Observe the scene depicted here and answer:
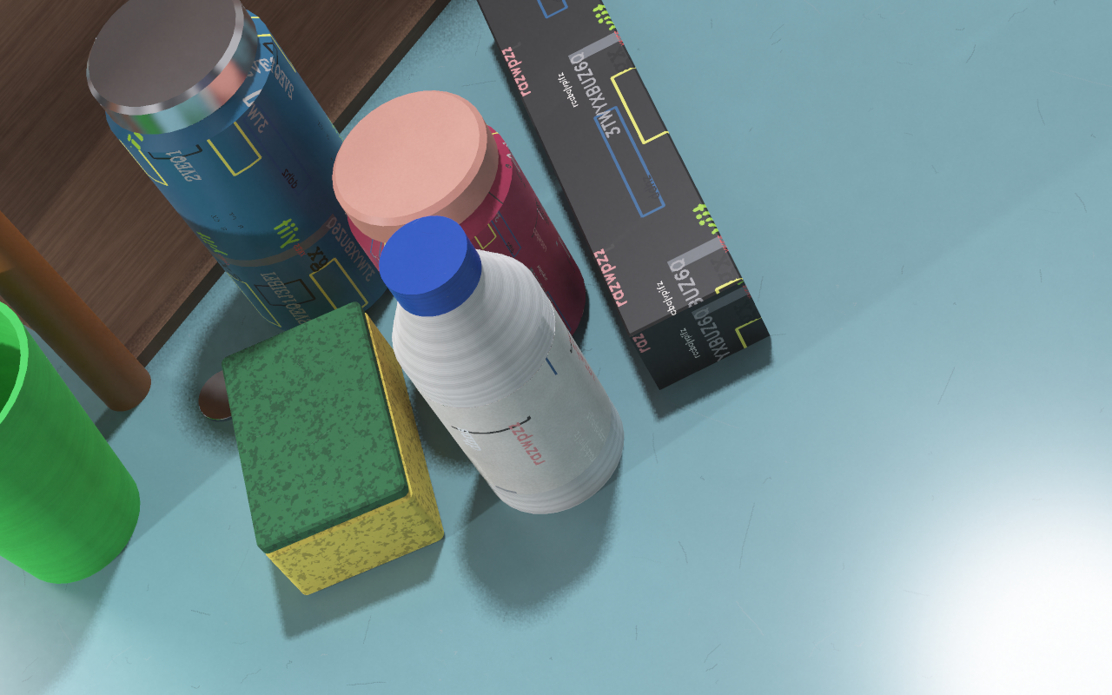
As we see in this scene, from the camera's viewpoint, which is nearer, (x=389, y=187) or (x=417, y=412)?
(x=389, y=187)

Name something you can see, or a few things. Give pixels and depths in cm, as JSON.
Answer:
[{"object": "bottle", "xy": [499, 368], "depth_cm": 72.5}]

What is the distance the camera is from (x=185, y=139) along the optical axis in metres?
0.775

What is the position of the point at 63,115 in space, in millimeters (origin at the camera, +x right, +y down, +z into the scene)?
(-214, -101, 982)

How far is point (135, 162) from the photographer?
95.1 centimetres

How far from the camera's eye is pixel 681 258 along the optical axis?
0.789m

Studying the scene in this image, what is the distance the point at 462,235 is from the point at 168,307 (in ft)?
0.750

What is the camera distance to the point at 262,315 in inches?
34.53

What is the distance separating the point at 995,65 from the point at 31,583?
1.350 feet

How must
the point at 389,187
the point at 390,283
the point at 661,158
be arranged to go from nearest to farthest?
the point at 390,283
the point at 389,187
the point at 661,158

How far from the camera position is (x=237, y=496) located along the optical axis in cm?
84.7

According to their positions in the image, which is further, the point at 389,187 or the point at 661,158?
the point at 661,158

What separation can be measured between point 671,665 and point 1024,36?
27.4 cm

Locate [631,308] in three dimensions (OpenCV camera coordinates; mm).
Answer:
(26, -13, 785)

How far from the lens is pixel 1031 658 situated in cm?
70.7

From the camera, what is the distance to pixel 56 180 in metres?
0.962

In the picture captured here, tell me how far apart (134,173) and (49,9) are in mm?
122

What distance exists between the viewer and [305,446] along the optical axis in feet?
2.616
